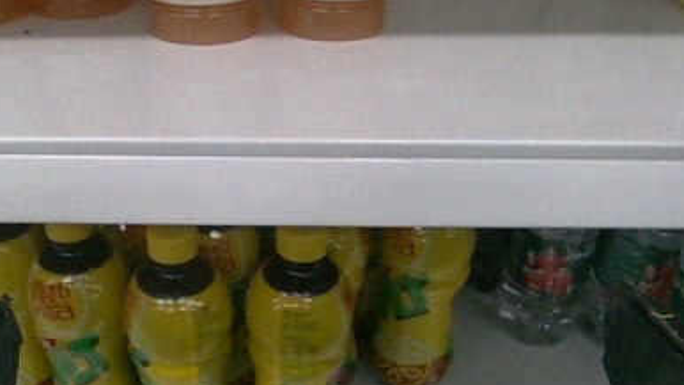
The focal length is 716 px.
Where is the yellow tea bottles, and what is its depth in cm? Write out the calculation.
Location: (176, 350)
Opposite edges: (130, 358), (230, 355)
Size in pixels = √((230 − 130)² + (358 − 355)²) = 100 px
Actual size ≈ 6.1 cm
Depth = focal length × actual size ÷ size in pixels = 716 × 6.1 ÷ 100 = 43.7 cm
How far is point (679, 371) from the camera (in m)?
0.085
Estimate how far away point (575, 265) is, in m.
0.557
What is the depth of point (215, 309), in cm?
42.0
